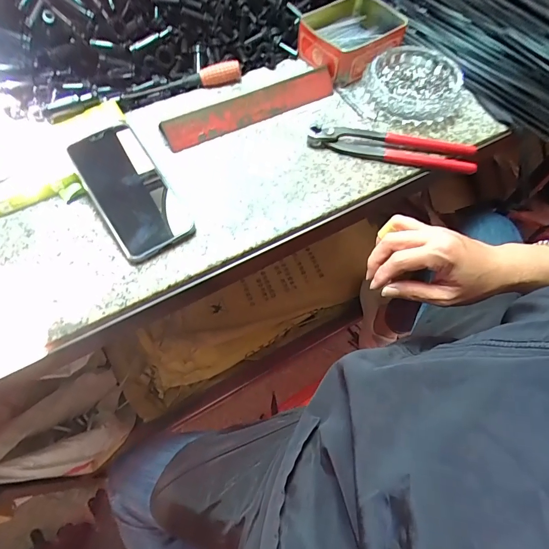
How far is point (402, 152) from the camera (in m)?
0.402
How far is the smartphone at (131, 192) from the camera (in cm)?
36.6
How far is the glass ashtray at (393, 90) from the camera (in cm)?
44.6
